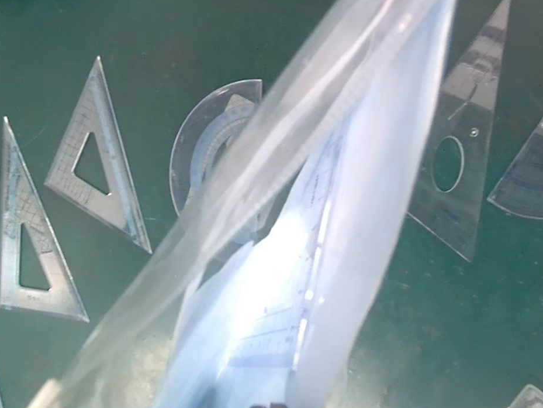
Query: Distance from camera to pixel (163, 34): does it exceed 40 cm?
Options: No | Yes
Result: No
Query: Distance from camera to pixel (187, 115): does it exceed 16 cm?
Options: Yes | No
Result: Yes
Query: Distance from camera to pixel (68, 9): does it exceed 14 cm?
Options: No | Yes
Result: Yes
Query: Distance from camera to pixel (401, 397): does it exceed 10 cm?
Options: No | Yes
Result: Yes
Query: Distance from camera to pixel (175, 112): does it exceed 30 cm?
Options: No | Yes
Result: No
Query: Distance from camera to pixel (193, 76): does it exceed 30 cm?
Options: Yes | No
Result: No
